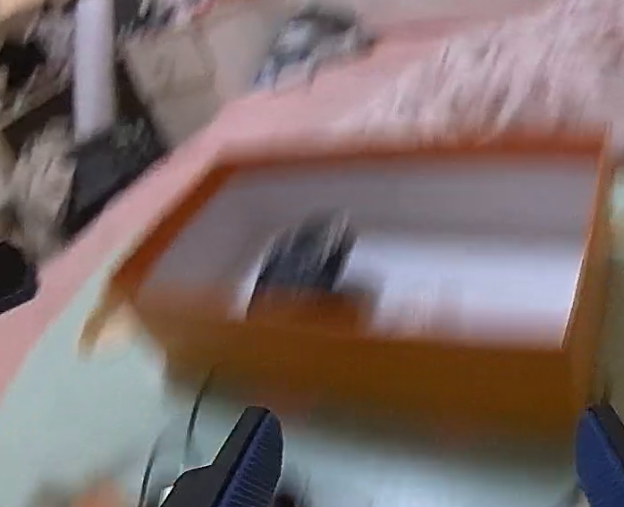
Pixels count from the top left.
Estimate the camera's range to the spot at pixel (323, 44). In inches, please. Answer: Roughly 61.4 in.
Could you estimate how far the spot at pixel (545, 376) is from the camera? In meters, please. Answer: 0.158 m from the camera.
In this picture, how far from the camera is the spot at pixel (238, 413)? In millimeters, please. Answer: It's about 269 mm away.
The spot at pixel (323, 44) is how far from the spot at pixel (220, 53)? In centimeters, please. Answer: Close to 30.5 cm.
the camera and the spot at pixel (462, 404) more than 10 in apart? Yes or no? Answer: No
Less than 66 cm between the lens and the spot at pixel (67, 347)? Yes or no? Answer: Yes
